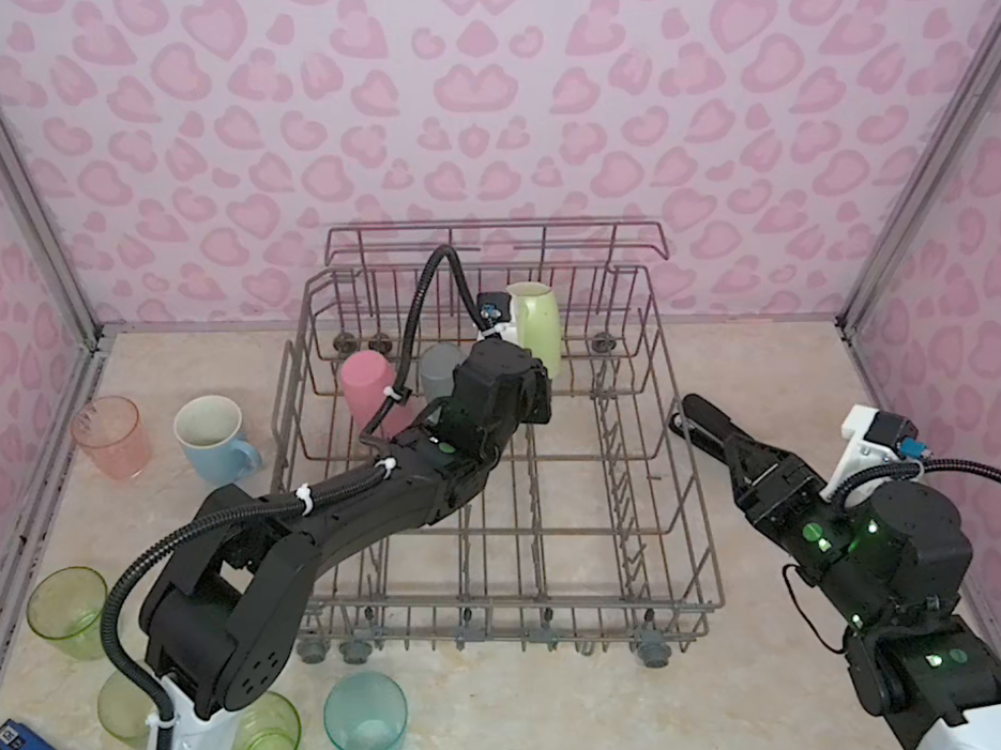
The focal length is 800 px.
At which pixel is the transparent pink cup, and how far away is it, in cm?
(122, 438), 99.1 cm
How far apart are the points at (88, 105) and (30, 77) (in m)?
0.067
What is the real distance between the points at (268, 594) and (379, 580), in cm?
41.0
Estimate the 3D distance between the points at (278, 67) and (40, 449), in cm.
62.5
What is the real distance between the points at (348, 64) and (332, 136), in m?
0.095
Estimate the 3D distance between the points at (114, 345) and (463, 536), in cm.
63.2
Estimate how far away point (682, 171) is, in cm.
107.1
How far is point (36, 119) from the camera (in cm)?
99.6
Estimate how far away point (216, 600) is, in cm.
54.7
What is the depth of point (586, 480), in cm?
106.6
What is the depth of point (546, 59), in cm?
95.4
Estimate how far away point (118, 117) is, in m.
0.998
